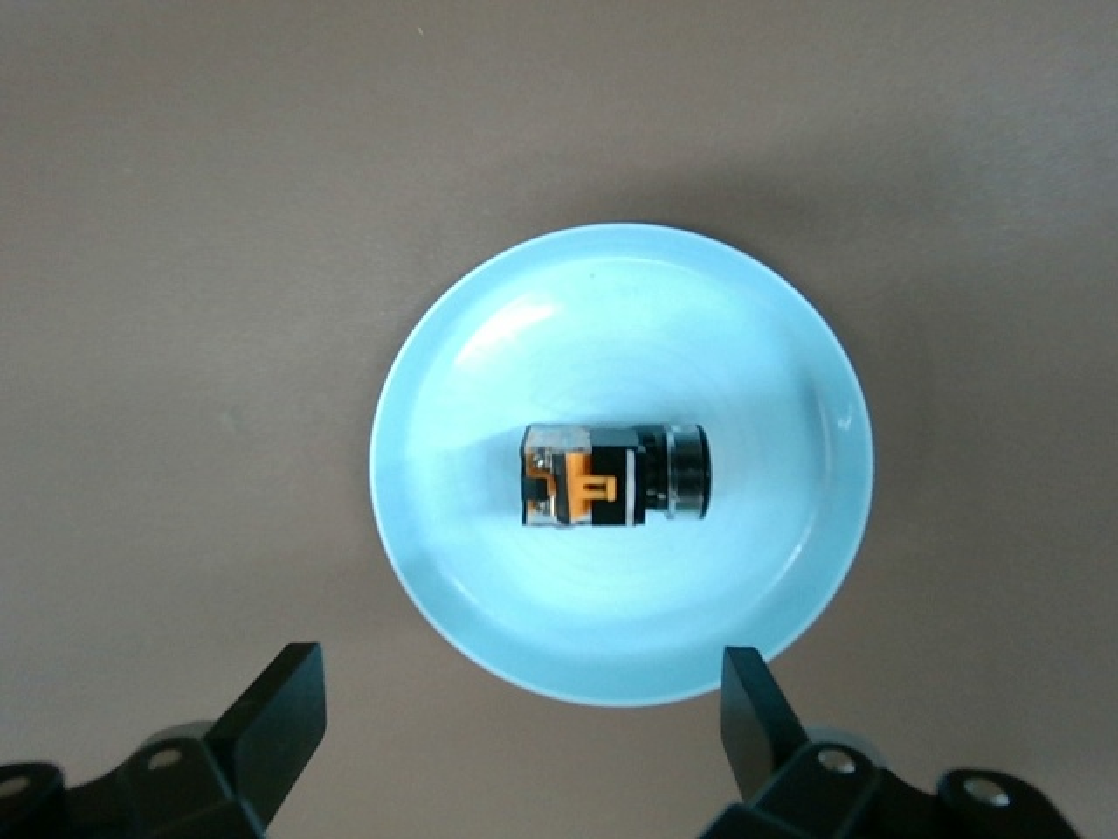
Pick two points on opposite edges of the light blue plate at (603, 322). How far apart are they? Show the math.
Real span: about 18.5 cm
Edge pixels: (403, 581), (839, 345)
Apparent span = sqrt((839 - 403)^2 + (581 - 345)^2) = 496 px
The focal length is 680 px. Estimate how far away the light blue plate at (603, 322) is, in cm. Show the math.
Depth = focal length * real span / apparent span = 680 * 18.5 / 496 = 25.4 cm
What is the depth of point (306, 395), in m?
0.27
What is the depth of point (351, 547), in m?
0.28
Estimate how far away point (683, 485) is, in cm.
23.4
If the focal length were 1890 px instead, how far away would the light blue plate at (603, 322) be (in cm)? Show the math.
Depth = focal length * real span / apparent span = 1890 * 18.5 / 496 = 70.5 cm
